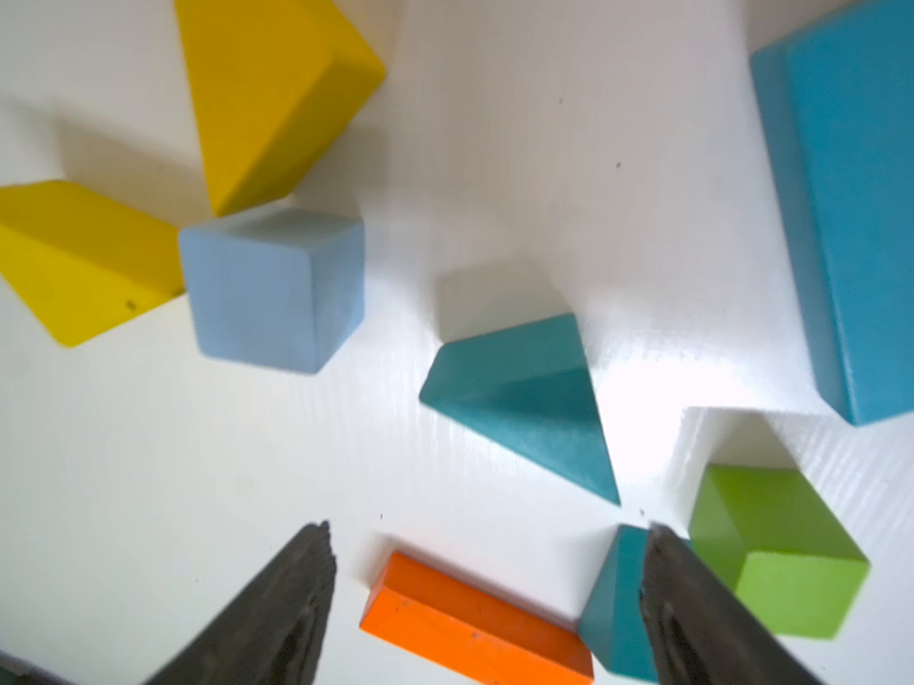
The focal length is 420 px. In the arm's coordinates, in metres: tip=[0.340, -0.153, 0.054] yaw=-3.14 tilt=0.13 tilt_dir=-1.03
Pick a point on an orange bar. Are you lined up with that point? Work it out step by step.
Orange bar: pixel (428, 614)
Where the gripper would land: (495, 427)
Gap right in the picture: about -0.024 m
Gap up in the picture: about -0.071 m
Picture right, in the arm's axes = (cos(yaw), sin(yaw)) = (cos(-3.14), sin(-3.14)) = (-1.000, -0.002)
Picture up, in the arm's axes = (-sin(yaw), cos(yaw)) = (0.002, -1.000)
Move = gap right * picture right + gap up * picture up = -0.024 * (-1.000, -0.002) + (-0.071) * (0.002, -1.000) = (0.024, 0.071) m
Target = tip + move = (0.340, -0.153) + (0.024, 0.071) = (0.364, -0.082) m
Distance to move = sqrt(0.024^2 + 0.071^2) = 0.075 m
Lined up (within 0.02 m)? 0.075 >= 0.02, so no
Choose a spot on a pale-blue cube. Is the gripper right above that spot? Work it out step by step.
Pale-blue cube: pixel (275, 260)
Where the gripper would land: (495, 427)
Gap right in the picture: about -0.046 m
Gap up in the picture: about 0.059 m
Picture right, in the arm's axes = (cos(yaw), sin(yaw)) = (cos(-3.14), sin(-3.14)) = (-1.000, -0.002)
Picture up, in the arm's axes = (-sin(yaw), cos(yaw)) = (0.002, -1.000)
Move = gap right * picture right + gap up * picture up = -0.046 * (-1.000, -0.002) + 0.059 * (0.002, -1.000) = (0.046, -0.059) m
Target = tip + move = (0.340, -0.153) + (0.046, -0.059) = (0.386, -0.212) m
Distance to move = sqrt(0.046^2 + (-0.059)^2) = 0.075 m
Lined up (within 0.02 m)? 0.075 >= 0.02, so no
